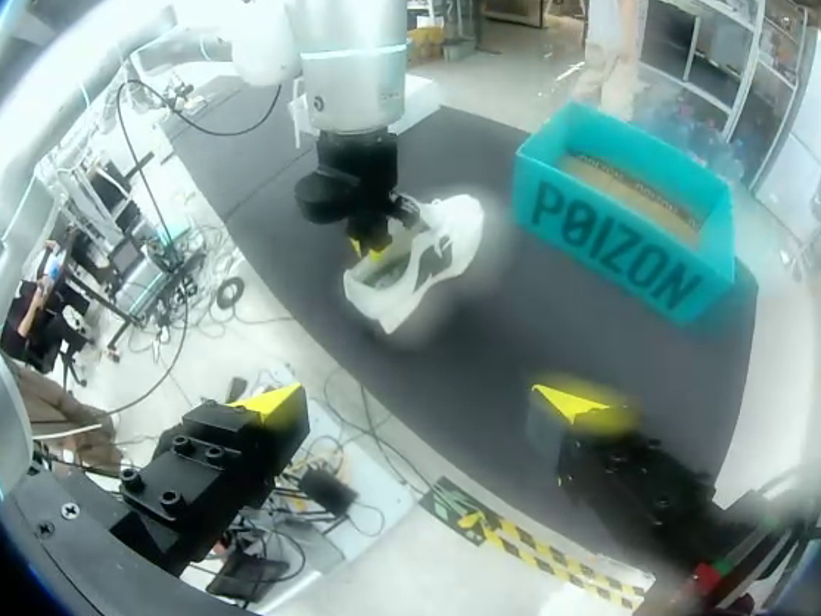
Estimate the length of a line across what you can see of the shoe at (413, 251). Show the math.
Real size ≈ 10.5 cm
Opposite edges: (397, 232), (440, 282)
Size in pixels = √((440 − 397)² + (282 − 232)²) = 66 px
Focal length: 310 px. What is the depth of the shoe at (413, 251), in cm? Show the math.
Depth = focal length × real size ÷ size in pixels = 310 × 10.5 ÷ 66 = 49.3 cm
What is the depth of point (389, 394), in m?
0.433
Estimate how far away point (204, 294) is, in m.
1.551
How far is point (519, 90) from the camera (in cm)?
239.0
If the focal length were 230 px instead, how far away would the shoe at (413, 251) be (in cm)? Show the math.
Depth = focal length × real size ÷ size in pixels = 230 × 10.5 ÷ 66 = 36.6 cm
